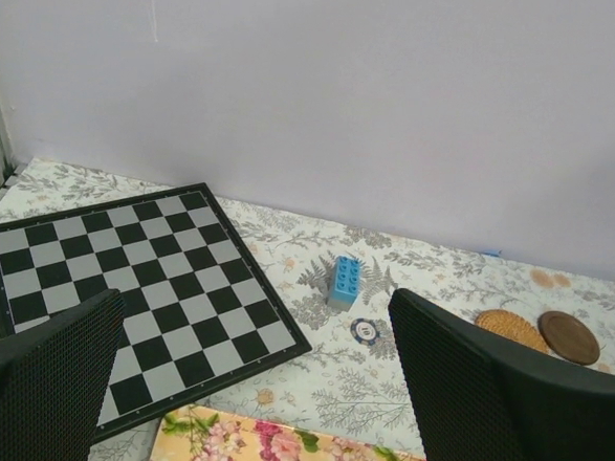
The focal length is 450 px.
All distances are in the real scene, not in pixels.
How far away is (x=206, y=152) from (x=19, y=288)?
30.9 centimetres

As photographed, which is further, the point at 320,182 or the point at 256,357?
the point at 320,182

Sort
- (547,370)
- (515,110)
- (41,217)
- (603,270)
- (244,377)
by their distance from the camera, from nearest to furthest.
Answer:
(547,370)
(244,377)
(41,217)
(515,110)
(603,270)

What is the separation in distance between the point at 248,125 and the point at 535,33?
0.360 metres

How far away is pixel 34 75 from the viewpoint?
1.863 feet

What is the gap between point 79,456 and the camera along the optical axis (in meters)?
0.106

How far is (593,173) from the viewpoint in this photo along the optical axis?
67.8 cm

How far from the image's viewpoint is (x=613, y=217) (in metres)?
0.738

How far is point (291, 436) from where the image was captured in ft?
1.553

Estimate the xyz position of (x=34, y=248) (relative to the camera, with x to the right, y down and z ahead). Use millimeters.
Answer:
(-340, 23, 528)

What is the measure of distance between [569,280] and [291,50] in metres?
0.607

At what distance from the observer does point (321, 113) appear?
0.612 meters

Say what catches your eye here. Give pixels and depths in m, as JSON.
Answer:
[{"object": "chessboard", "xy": [133, 275], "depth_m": 0.543}, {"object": "blue brick", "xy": [344, 279], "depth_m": 0.611}, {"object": "small poker chip", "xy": [364, 330], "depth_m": 0.608}]

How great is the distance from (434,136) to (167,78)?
0.367 meters

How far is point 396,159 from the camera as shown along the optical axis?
0.663 metres

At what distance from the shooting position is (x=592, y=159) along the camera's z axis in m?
0.662

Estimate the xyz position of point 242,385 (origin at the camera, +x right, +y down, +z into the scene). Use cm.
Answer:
(-7.5, 17.7, 50.7)

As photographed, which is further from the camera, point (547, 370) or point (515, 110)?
point (515, 110)
